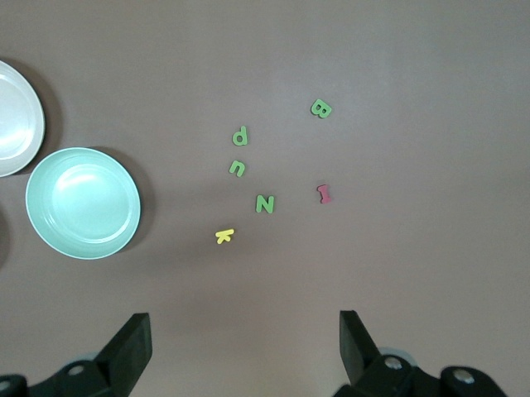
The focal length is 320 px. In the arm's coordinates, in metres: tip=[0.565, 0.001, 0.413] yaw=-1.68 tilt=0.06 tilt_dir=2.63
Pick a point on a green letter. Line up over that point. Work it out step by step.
Green letter: at (262, 204)
Where the gripper would land: (263, 194)
Gap right in the picture ≈ -0.003 m
Gap up in the picture ≈ -0.018 m
Picture right, in the arm's axes = (cos(yaw), sin(yaw)) = (cos(-1.68), sin(-1.68)) = (-0.109, -0.994)
Picture up, in the arm's axes = (-sin(yaw), cos(yaw)) = (0.994, -0.109)
Move = gap right × picture right + gap up × picture up = -0.003 × (-0.109, -0.994) + (-0.018) × (0.994, -0.109) = (-0.018, 0.005) m
Target = tip + move = (0.565, 0.001) + (-0.018, 0.005) = (0.547, 0.006) m
Length of the move = √((-0.018)² + 0.005²) = 0.019 m
Lined up before moving (within 0.02 m)? 0.019 < 0.02, so yes
